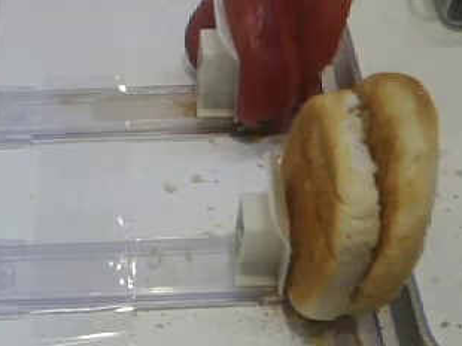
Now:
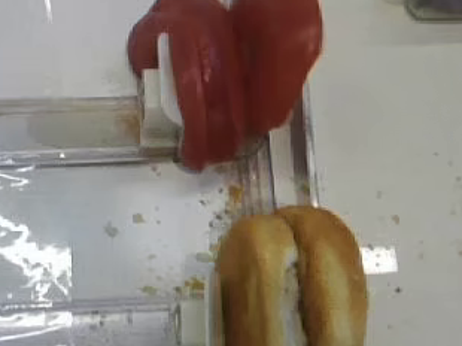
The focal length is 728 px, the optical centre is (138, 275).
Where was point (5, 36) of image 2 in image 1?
[76, 50]
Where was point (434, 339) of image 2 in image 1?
out of view
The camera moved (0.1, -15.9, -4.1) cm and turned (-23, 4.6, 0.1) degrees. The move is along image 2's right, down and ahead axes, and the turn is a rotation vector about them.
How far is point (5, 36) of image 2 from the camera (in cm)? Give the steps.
Same point in image 1: (76, 50)
Lens distortion: small
With the camera's turn undone = (76, 50) rotated by (23, -4.6, -0.1) degrees = (-8, -345)
Parallax in y = -345 - 36 = -381 px
Pixels from centre = -345 - 275 = -620 px
Depth = (focal length * move down - pixels from centre * move ahead) / parallax = (728 * (-15.9) - (-620) * (-4.1)) / (-381) = (-11575.2 - 2542) / (-381) = -14117.2 / (-381) = 37.1 cm
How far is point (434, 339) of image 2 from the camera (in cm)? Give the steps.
Same point in image 1: out of view, so can't triangulate
Depth by eye ~ 34.9 cm
